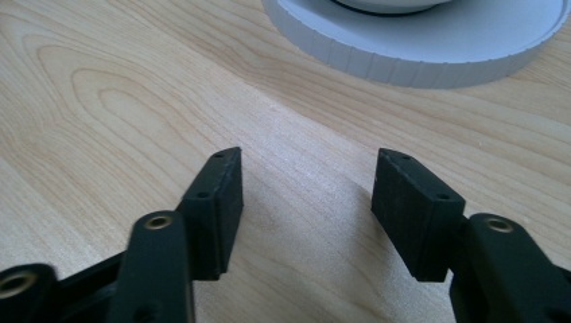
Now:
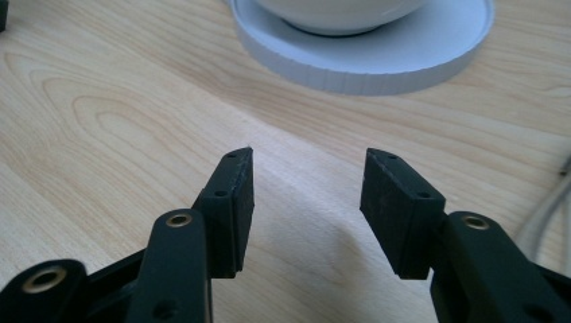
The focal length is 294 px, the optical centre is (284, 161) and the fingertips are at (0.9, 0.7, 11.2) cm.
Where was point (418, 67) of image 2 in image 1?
[483, 58]
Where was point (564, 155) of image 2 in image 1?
out of view
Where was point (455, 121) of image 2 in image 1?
[522, 125]
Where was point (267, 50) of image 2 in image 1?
[302, 26]
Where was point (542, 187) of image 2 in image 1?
out of view
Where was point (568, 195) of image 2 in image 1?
out of view
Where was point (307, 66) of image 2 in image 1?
[351, 49]
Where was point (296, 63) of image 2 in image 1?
[338, 45]
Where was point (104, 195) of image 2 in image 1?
[105, 190]
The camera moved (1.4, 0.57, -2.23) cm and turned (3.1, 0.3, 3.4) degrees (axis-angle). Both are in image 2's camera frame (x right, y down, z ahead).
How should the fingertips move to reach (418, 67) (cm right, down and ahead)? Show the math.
In image 1: (483, 58)
Lens distortion: small
Corrected for the turn = (483, 58) rotated by (-3.1, -0.3, -3.4) degrees = (471, 65)
Disparity in x = 471 − 418 = 53 px
Pixels from centre = 471 − 284 = 187 px
Depth = (focal length × move right − pixels from centre × move ahead) / disparity = (294 × 1.4 − 187 × (-2.23)) / 53 = (411.6 − (-417.01)) / 53 = 828.61 / 53 = 15.6 cm
Right of the camera = (x − centre x) × depth / focal length = (418 − 284) × 15.6 / 294 = 7.1 cm
Down from the camera = (y − centre y) × depth / focal length = (67 − 161) × 15.6 / 294 = -5.0 cm
Offset = (right, down, depth) − fingertips = (7.1, -5.0, 15.6) − (0.9, 0.7, 11.2) = (6.2, -5.7, 4.4) cm
Between the fingers? no
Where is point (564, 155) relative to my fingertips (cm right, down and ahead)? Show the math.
In image 1: out of view, so can't triangulate
Depth ≈ 13.8 cm
Right of the camera = (x − centre x) × depth / focal length = (564 − 284) × 13.8 / 294 = 13.1 cm
Down from the camera = (y − centre y) × depth / focal length = (155 − 161) × 13.8 / 294 = -0.3 cm
Offset = (right, down, depth) − fingertips = (13.1, -0.3, 13.8) − (0.9, 0.7, 11.2) = (12.2, -1.0, 2.6) cm
Between the fingers? no
